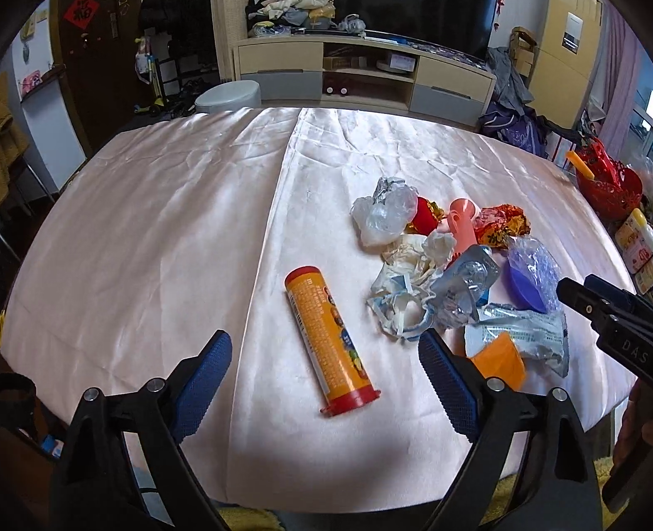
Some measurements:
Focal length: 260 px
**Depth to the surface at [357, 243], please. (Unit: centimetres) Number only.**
21.9

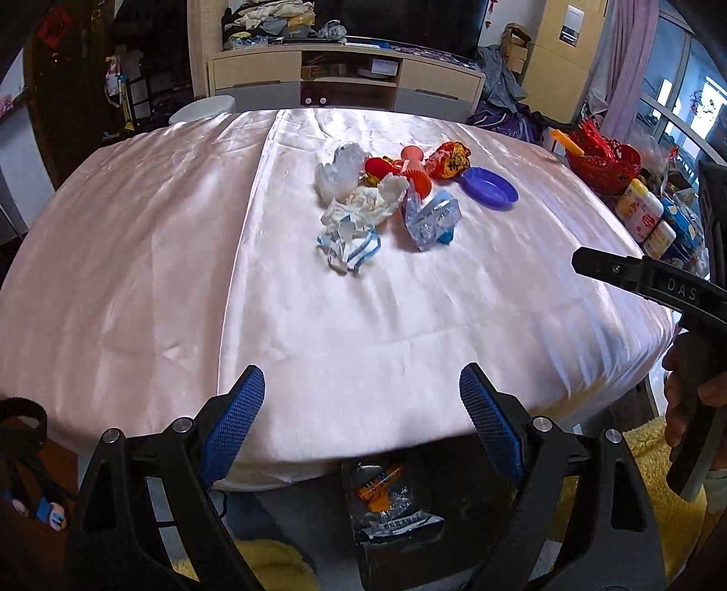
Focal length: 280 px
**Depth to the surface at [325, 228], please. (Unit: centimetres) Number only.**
22.5

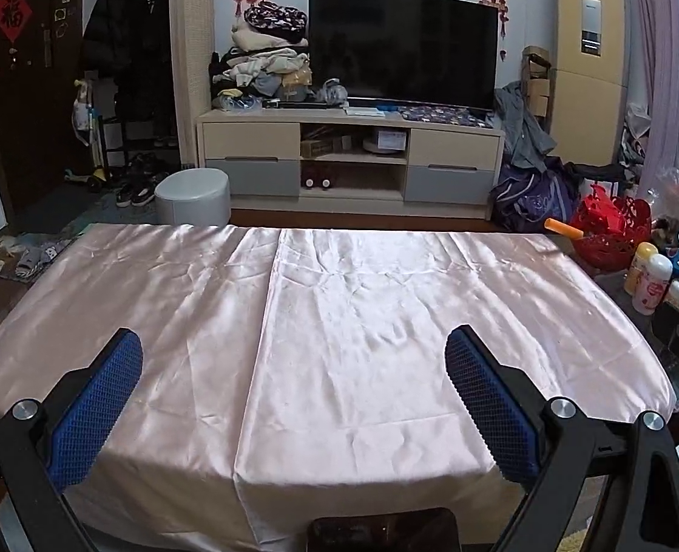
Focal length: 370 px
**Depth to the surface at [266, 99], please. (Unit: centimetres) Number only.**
173.0

